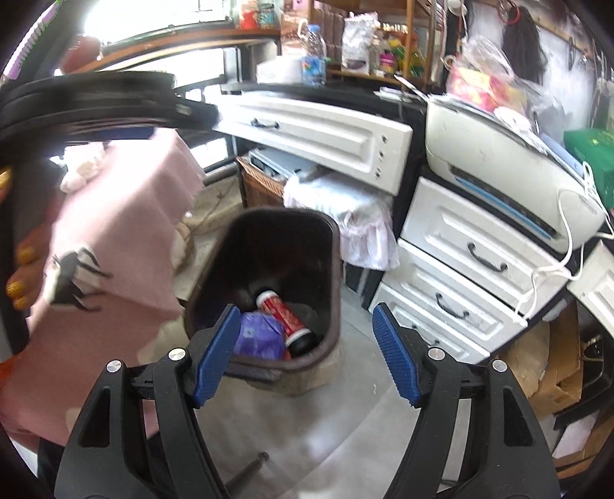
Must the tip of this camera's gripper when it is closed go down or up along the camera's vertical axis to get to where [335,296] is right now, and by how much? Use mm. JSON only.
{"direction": "down", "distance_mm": 27}

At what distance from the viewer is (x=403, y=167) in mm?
420

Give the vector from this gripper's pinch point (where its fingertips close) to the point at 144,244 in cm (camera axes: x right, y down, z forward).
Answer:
(-17.0, -4.1, 7.1)

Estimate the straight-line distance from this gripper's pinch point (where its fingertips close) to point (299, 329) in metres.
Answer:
0.405

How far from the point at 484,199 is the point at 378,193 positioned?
0.287m

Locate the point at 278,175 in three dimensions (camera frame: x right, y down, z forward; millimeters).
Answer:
(-112, -270, 839)

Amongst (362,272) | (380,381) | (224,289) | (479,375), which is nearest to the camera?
(479,375)

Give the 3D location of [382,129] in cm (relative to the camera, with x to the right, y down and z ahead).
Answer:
(13.8, -22.1, 38.4)

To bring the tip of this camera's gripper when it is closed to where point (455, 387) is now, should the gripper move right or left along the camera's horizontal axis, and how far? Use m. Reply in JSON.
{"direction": "right", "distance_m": 0.046}

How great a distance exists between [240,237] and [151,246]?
0.247 meters

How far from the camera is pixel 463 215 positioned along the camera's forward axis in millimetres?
411

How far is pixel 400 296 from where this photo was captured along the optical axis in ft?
2.162

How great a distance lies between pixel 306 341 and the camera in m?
0.492

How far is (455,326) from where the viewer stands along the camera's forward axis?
553 millimetres

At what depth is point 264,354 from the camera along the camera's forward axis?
41.9 centimetres

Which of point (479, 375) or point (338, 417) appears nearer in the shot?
point (479, 375)

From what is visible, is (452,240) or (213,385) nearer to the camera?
(213,385)

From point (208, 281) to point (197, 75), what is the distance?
4.870 feet

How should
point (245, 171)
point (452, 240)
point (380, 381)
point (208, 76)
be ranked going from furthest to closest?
point (208, 76)
point (245, 171)
point (380, 381)
point (452, 240)

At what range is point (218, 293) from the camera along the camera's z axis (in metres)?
0.385

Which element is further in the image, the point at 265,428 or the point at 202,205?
the point at 202,205

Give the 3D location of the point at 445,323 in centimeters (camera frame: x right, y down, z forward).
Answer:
(39.5, 21.4, 57.6)

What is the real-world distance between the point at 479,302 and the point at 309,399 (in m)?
0.577

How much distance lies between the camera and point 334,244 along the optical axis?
1.258 feet

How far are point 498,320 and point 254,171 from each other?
3.271ft

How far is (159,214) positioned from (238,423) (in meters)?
0.689

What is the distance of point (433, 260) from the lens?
0.521 m
